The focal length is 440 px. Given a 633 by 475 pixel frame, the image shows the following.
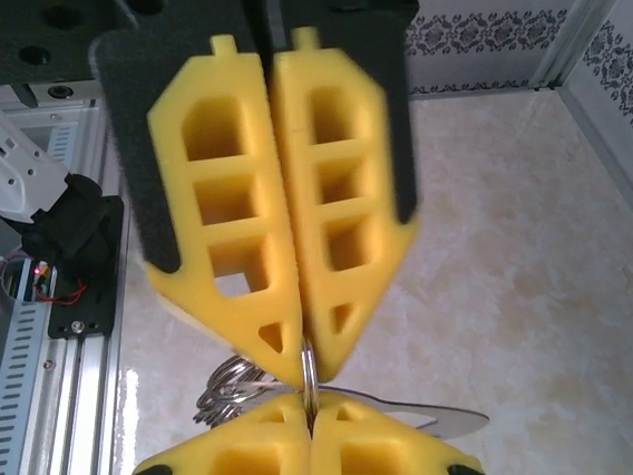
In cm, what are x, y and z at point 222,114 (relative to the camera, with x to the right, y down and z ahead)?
(-1.7, -2.2, 7.7)

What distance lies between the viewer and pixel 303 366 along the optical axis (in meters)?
0.084

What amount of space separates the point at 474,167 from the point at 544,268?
181 millimetres

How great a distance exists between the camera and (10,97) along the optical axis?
2.221ft

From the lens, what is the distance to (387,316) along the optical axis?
1.737 feet

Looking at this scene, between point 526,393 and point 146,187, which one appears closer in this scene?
point 146,187

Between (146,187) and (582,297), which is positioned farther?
(582,297)

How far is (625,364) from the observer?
509mm

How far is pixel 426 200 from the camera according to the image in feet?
2.060

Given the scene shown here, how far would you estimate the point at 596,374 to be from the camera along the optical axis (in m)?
0.501

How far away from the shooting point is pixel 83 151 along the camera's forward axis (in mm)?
649

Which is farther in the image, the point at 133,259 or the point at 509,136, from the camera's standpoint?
the point at 509,136

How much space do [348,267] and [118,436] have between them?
0.453 meters

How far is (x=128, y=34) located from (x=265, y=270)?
0.046 metres

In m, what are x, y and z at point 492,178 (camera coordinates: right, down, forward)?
(0.260, -0.086, 0.655)

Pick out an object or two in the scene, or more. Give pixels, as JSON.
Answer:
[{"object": "flat silvery blade", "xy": [431, 416]}]

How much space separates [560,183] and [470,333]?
0.297 meters

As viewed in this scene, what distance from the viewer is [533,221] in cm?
61.6
